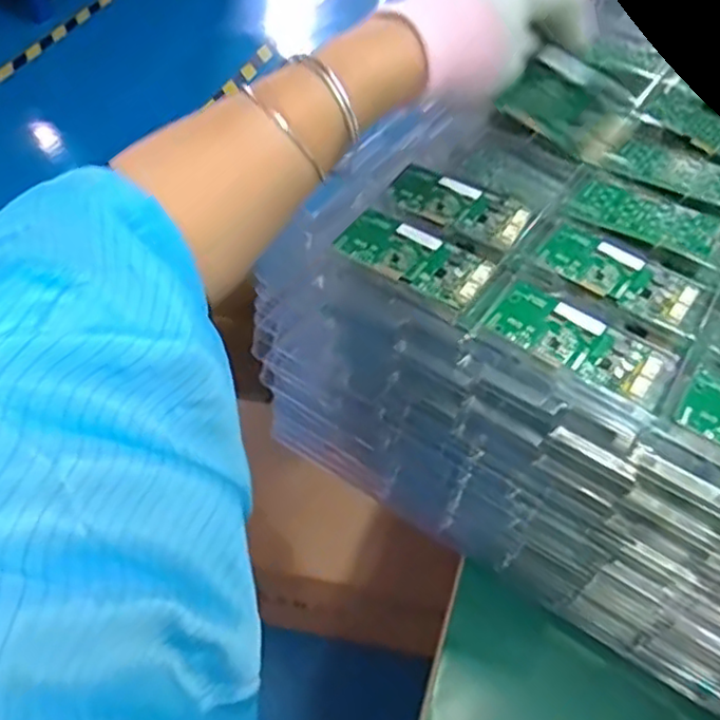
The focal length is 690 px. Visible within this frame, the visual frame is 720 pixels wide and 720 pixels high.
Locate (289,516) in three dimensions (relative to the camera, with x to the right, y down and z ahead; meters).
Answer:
(-0.110, 0.246, 1.089)

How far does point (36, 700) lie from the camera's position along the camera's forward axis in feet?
0.515

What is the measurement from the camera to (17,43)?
228.4cm

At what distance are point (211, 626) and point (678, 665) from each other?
1.153ft

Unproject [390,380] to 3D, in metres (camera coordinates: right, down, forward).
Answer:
(0.019, 0.013, 0.434)

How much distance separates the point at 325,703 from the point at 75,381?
1.019 meters

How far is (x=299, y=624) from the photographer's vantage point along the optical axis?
3.769ft

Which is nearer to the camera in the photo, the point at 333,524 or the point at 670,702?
the point at 670,702

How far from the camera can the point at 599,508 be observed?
39.8 cm

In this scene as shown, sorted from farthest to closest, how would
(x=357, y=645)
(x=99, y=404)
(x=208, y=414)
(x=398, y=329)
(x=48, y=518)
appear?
(x=357, y=645)
(x=398, y=329)
(x=208, y=414)
(x=99, y=404)
(x=48, y=518)

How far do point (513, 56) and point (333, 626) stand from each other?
94.8 cm

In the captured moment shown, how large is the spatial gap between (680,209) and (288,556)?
0.785m

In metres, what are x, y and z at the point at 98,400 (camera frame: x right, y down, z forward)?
(-0.089, 0.014, 0.237)

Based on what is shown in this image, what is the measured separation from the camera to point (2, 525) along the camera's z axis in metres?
0.178

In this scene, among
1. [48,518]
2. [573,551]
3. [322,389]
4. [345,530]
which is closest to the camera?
[48,518]

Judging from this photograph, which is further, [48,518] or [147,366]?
[147,366]

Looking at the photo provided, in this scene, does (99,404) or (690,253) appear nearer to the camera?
(99,404)

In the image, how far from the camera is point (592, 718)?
53.9 centimetres

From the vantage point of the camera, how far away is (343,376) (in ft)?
1.533

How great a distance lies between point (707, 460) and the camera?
0.355 meters

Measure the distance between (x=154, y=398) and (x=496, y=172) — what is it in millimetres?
335

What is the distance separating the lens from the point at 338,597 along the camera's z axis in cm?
102.7

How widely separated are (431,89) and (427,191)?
0.379 ft
